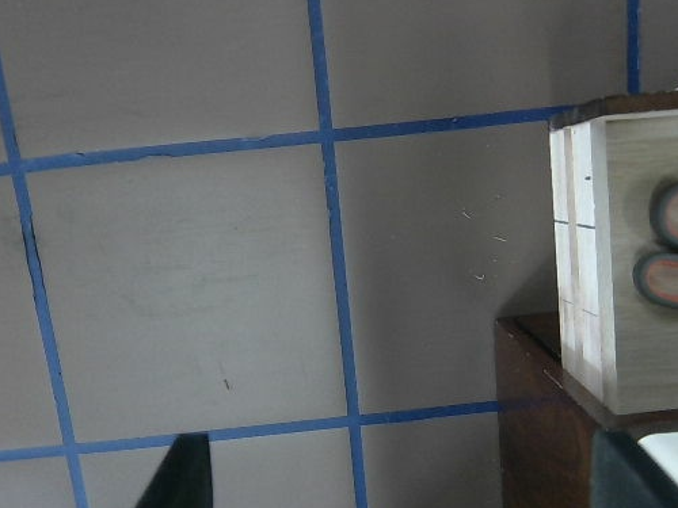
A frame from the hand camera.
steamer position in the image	Can't see any steamer.
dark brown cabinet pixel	(x=548, y=454)
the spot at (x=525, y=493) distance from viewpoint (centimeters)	47.2
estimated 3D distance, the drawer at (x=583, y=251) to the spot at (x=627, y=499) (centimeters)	27.1
